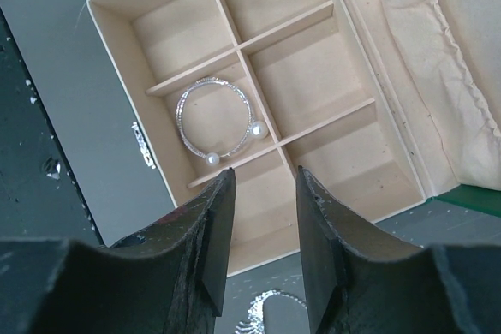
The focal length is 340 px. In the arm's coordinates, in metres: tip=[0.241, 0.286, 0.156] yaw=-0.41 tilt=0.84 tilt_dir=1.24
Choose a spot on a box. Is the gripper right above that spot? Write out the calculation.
Box: pixel (246, 8)
Going straight down, the gripper lands at: (279, 153)
Gap right in the image ≈ -0.030 m
Gap up in the image ≈ 0.119 m
Image right, in the arm's axes = (cos(yaw), sin(yaw)) = (cos(-0.41), sin(-0.41)) = (0.917, -0.399)
Image up, in the arm's axes = (-sin(yaw), cos(yaw)) = (0.399, 0.917)
Move = gap right · image right + gap up · image up = -0.030 · (0.917, -0.399) + 0.119 · (0.399, 0.917) = (0.020, 0.121) m
Target = tip + move = (0.241, 0.286) + (0.020, 0.121) = (0.261, 0.407) m
Length of the move = √(0.020² + 0.121²) = 0.123 m
Lined up (within 0.02 m)? 0.123 ≥ 0.02, so no
